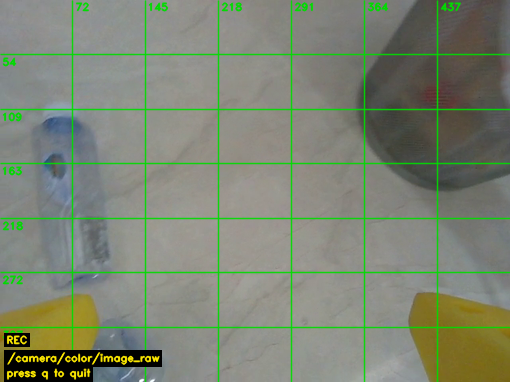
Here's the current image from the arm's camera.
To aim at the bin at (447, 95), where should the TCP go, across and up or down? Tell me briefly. I'd say 19.3cm to the right and 2.4cm up.
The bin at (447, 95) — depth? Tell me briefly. I'd say 30.5cm.
